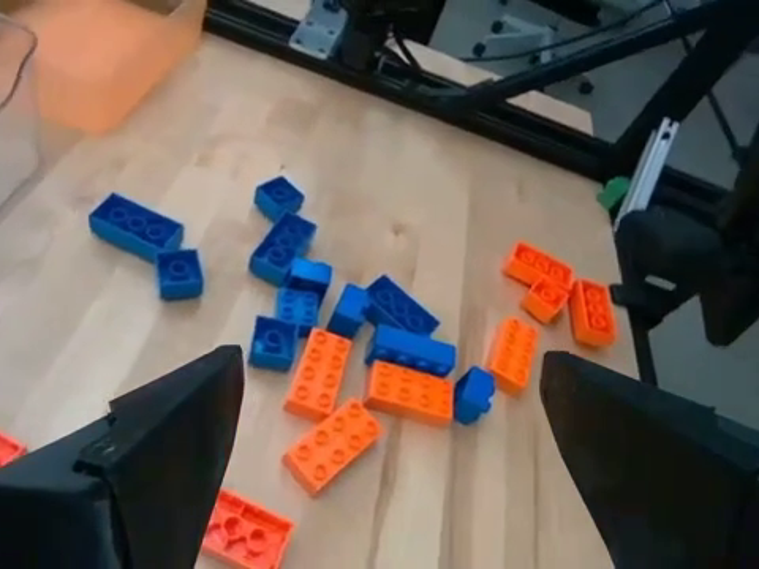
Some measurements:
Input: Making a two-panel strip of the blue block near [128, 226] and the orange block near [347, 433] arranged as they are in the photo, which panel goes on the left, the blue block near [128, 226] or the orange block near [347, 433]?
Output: the blue block
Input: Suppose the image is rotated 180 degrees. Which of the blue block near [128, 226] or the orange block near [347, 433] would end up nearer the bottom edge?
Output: the blue block
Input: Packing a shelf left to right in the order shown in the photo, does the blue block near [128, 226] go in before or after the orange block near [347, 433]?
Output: before
